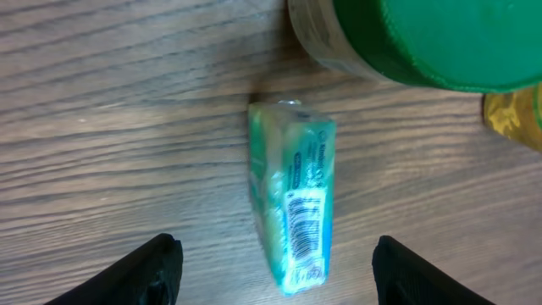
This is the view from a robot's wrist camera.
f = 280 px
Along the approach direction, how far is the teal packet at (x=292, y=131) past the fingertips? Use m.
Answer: 0.019 meters.
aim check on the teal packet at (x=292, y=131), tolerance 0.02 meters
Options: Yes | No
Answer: No
